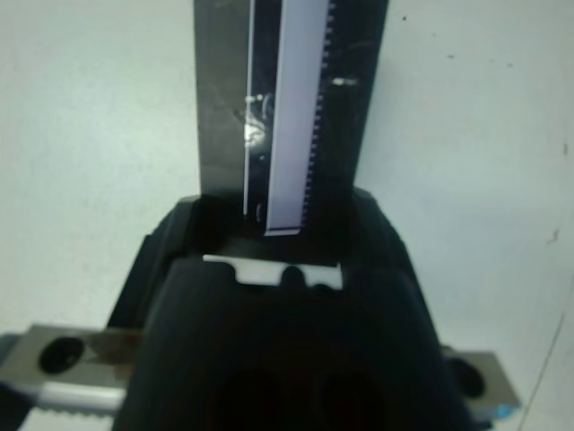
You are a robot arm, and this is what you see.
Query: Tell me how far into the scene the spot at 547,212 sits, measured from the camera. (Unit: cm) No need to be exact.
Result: 15
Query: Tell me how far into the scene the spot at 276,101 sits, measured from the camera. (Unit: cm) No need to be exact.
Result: 8
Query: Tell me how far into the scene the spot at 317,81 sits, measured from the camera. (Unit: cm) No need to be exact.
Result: 8
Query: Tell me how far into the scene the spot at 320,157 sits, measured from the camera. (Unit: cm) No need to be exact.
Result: 9
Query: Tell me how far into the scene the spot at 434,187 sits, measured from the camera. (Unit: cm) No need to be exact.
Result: 14
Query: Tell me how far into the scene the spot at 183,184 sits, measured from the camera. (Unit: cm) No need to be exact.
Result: 13
